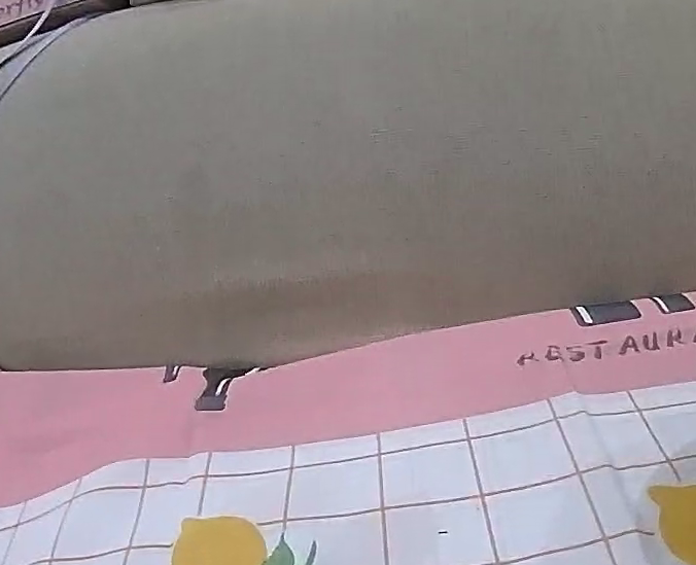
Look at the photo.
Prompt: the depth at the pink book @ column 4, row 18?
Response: Depth: 627 mm.

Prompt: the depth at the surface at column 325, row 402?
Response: Depth: 462 mm.

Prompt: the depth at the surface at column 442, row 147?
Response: Depth: 530 mm.

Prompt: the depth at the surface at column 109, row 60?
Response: Depth: 566 mm.

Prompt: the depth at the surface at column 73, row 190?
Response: Depth: 560 mm.

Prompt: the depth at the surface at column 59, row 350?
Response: Depth: 576 mm.

